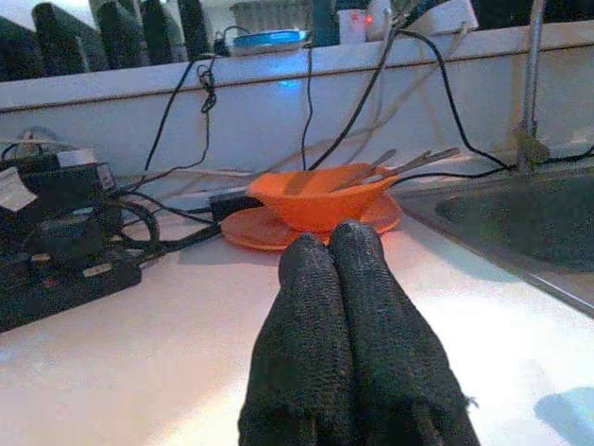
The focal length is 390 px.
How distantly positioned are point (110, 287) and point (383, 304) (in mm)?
360

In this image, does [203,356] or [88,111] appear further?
[88,111]

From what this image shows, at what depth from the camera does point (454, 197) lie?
56.9 centimetres

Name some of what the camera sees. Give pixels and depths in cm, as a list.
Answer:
- orange bowl (322, 197): 39.3 cm

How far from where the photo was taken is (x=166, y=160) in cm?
61.2

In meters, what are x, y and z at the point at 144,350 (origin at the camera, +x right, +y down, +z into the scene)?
(-0.105, 0.088, 0.267)

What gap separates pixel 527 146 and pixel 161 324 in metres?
0.590

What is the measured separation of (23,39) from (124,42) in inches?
6.17

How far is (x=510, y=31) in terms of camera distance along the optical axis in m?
0.609

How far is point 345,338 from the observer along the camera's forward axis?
0.063 metres

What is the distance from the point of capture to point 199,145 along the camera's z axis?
611 mm

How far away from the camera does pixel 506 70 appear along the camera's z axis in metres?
0.641

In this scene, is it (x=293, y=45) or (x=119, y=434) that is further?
(x=293, y=45)

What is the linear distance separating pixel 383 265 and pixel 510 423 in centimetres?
14.8

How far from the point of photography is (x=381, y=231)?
0.434 meters

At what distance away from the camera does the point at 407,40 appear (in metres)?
0.592

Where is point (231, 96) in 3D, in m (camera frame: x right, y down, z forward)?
(-0.101, -0.196, 0.597)
